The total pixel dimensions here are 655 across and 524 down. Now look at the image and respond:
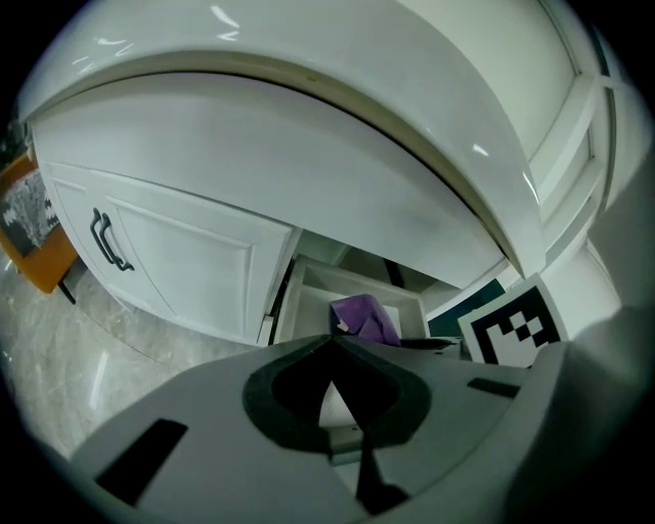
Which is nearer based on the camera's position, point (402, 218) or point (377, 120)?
point (377, 120)

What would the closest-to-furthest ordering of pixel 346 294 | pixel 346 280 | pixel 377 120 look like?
pixel 377 120 → pixel 346 280 → pixel 346 294

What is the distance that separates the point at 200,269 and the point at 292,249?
0.13 meters

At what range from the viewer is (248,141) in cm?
7.6

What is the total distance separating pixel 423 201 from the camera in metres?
0.11

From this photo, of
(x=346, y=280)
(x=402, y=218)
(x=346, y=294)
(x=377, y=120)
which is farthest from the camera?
(x=346, y=294)

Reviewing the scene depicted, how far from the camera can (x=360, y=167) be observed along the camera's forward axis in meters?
0.09

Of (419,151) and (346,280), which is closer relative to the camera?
(419,151)

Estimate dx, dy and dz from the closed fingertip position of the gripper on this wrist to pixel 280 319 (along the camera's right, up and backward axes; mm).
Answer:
(-61, -11, -48)

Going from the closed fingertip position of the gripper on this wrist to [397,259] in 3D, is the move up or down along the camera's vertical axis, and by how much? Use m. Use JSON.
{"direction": "up", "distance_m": 0.055}

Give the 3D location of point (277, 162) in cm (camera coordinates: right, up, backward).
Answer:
(-3.4, 6.5, -8.8)

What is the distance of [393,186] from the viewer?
10.2cm

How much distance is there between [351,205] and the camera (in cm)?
11.3

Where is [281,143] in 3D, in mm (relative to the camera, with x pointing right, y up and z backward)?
(-30, 73, -80)

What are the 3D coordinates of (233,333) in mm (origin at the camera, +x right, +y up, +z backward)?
(-251, -189, -344)

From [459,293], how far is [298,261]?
0.899 feet

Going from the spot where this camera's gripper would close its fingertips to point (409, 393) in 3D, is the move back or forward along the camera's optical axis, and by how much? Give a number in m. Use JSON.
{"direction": "back", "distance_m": 0.070}

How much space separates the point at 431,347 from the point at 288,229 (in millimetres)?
205

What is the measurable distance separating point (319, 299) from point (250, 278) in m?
0.12

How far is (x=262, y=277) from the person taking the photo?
174 millimetres

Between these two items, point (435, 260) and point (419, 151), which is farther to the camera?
point (435, 260)

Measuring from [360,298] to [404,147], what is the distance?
179 mm

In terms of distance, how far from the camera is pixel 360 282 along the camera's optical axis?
240mm

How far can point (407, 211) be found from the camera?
0.12m

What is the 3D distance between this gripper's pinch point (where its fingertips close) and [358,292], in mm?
157

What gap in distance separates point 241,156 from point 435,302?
351 millimetres

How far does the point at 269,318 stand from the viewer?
0.28 m
